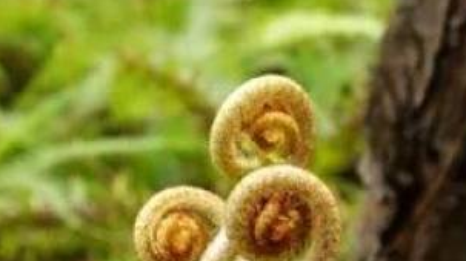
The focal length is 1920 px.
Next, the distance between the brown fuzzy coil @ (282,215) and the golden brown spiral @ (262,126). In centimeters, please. 1.4
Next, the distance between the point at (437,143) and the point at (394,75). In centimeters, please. 1.3
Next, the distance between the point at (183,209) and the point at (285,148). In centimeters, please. 1.2
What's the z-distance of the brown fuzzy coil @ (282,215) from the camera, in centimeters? 17.8
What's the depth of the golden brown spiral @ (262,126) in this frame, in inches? 7.4
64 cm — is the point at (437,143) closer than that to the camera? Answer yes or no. Yes
